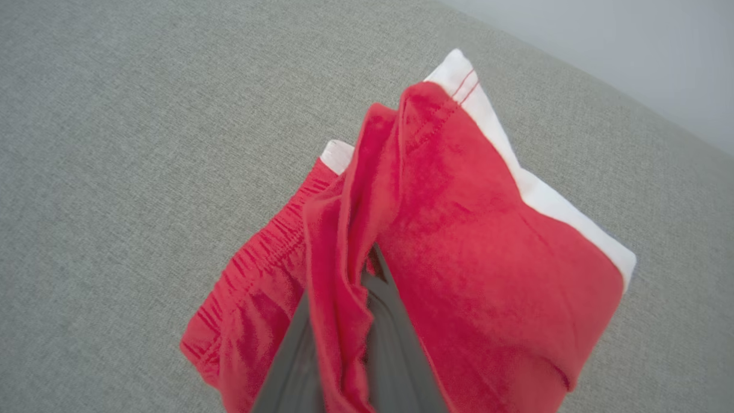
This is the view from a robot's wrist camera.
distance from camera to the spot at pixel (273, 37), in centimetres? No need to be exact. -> About 21 cm
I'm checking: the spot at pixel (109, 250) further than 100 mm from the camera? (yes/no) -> Yes
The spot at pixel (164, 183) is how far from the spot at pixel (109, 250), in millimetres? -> About 46 mm
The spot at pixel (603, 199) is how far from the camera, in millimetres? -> About 186 mm
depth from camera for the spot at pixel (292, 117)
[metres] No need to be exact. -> About 0.19 m
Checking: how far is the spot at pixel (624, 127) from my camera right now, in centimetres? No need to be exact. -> About 22 cm
